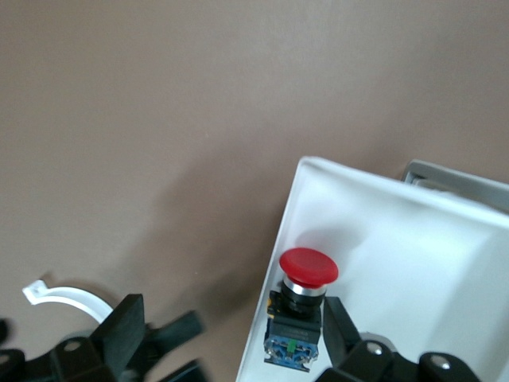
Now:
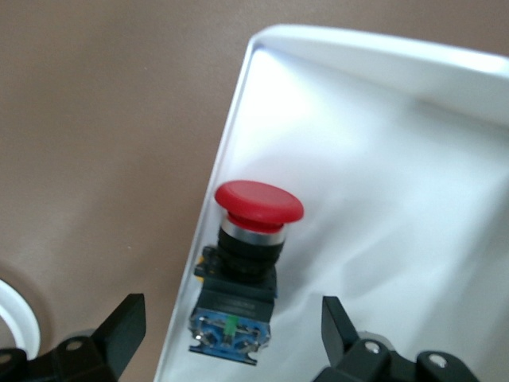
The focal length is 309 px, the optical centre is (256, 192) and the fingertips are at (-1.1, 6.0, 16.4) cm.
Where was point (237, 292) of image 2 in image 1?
[296, 325]
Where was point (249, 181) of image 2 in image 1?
[300, 248]
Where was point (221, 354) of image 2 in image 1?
[285, 364]
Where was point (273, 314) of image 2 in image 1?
[319, 339]
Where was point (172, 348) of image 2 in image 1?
[247, 359]
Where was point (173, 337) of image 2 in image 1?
[249, 351]
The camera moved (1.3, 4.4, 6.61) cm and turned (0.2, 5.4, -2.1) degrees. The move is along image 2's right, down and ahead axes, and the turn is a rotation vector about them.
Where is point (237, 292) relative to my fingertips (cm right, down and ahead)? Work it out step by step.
Same point in image 1: (296, 325)
Lens distortion: small
Without the rotation = (296, 325) rotated by (-0.2, -5.4, 2.1) degrees = (262, 326)
Parallax in y = 326 - 292 = 34 px
Pixels from centre = 326 - 192 = 134 px
Depth = (focal length * move down - pixels from centre * move ahead) / parallax = (309 * 4.4 - 134 * 6.61) / 34 = (1359.6 - 885.74) / 34 = 473.86 / 34 = 13.9 cm
Right of the camera = (x - centre x) * depth / focal length = (237 - 256) * 13.9 / 309 = -0.9 cm
Down from the camera = (y - centre y) * depth / focal length = (292 - 192) * 13.9 / 309 = 4.5 cm
Offset = (right, down, depth) - fingertips = (-0.9, 4.5, 13.9) - (-1.1, 6.0, 16.4) = (0.2, -1.5, -2.5) cm
Would closing now pinch that exact spot? maybe
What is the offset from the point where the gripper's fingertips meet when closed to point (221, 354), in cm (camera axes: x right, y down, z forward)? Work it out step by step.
Same point in image 1: (285, 364)
Lens distortion: small
Without the rotation = (285, 364) rotated by (-0.2, -5.4, 2.1) degrees = (250, 365)
Parallax in x = 250 - 221 = 29 px
Pixels from centre = 250 - 256 = -6 px
Depth = (focal length * move right - pixels from centre * move ahead) / parallax = (309 * 1.3 - (-6) * 6.61) / 29 = (401.7 - (-39.66)) / 29 = 441.36 / 29 = 15.2 cm
Right of the camera = (x - centre x) * depth / focal length = (221 - 256) * 15.2 / 309 = -1.7 cm
Down from the camera = (y - centre y) * depth / focal length = (354 - 192) * 15.2 / 309 = 8.0 cm
Offset = (right, down, depth) - fingertips = (-1.7, 8.0, 15.2) - (-1.1, 6.0, 16.4) = (-0.6, 2.0, -1.2) cm
Would closing now pinch that exact spot? no
